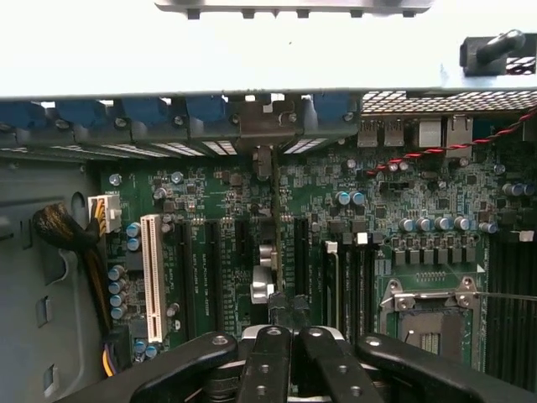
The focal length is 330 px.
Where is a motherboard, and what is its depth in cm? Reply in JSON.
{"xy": [384, 251], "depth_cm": 23.7}
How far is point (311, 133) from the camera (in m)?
0.12
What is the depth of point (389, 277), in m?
0.24
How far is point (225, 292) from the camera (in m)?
0.23
